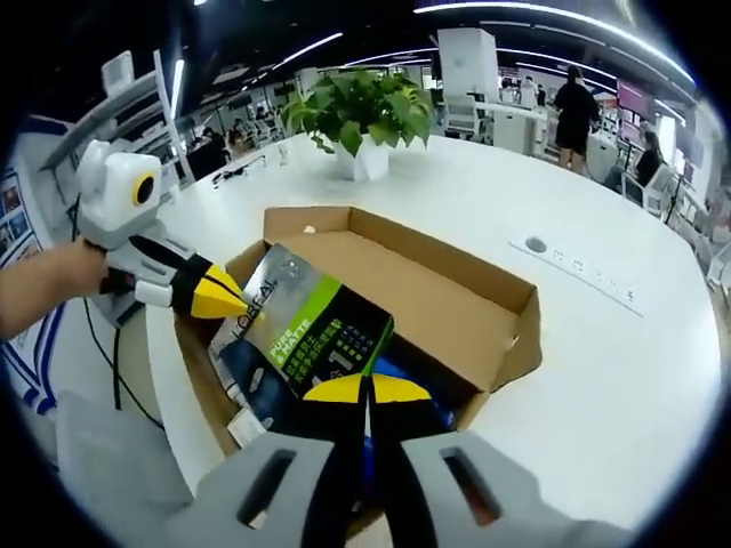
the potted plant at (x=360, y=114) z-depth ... 0.45 m
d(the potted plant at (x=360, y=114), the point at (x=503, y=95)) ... 5.43 m
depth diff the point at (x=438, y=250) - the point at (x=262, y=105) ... -4.53 m
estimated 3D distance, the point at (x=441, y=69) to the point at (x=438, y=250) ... 5.85 m
